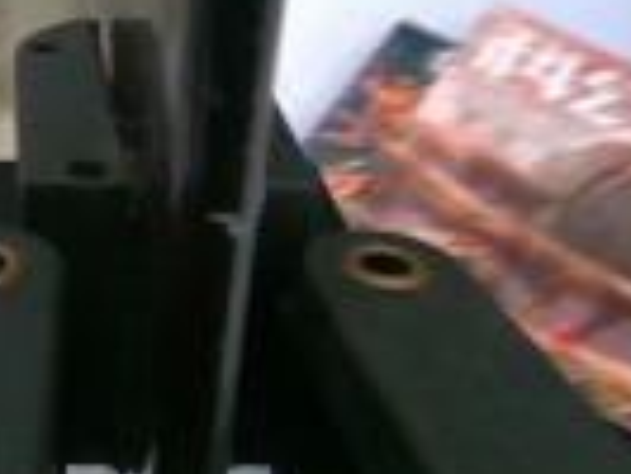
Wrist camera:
Distance of the point at (391, 101) from the lens in cm?
47.7 cm or so.
Distance of the point at (628, 82) from the lens in cm?
51.0 cm or so.
Distance of the point at (35, 414) from the lens in cm?
6.1 cm or so.
Distance of the point at (7, 329) from the lens in cm?
6.8 cm or so.
Distance of the point at (2, 97) from the lens in cm?
45.3 cm or so.
Distance of the point at (253, 11) from the lens in cm?
6.3 cm or so.
In this picture, how far from the camera is the point at (253, 68) in cm?
Roughly 6.4 cm.
